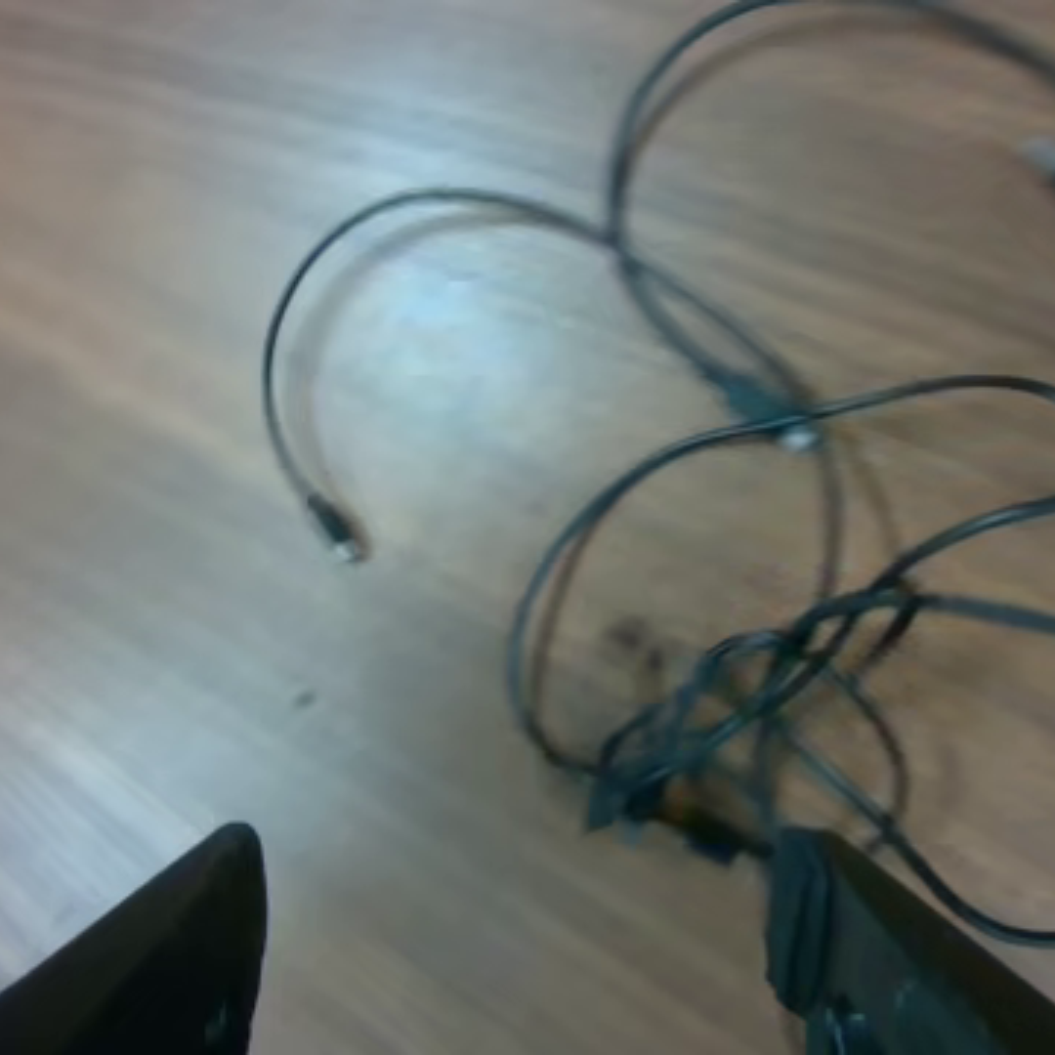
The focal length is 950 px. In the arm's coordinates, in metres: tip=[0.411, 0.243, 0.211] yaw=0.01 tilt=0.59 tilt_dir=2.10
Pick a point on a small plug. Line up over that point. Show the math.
Small plug: pixel (338, 526)
Spot straight below the gripper: (756, 685)
Offset right in the image ≈ -0.154 m
Offset up in the image ≈ 0.055 m
Image right, in the arm's axes = (cos(yaw), sin(yaw)) = (cos(0.01), sin(0.01)) = (1.000, 0.010)
Image up, in the arm's axes = (-sin(yaw), cos(yaw)) = (-0.010, 1.000)
Move = offset right · image right + offset up · image up = -0.154 · (1.000, 0.010) + 0.055 · (-0.010, 1.000) = (-0.155, 0.053) m
Goal = tip + move = (0.411, 0.243) + (-0.155, 0.053) = (0.256, 0.296) m
Length of the move = √((-0.155)² + 0.053²) = 0.164 m
Lined up before moving (within 0.02 m)? 0.164 ≥ 0.02, so no
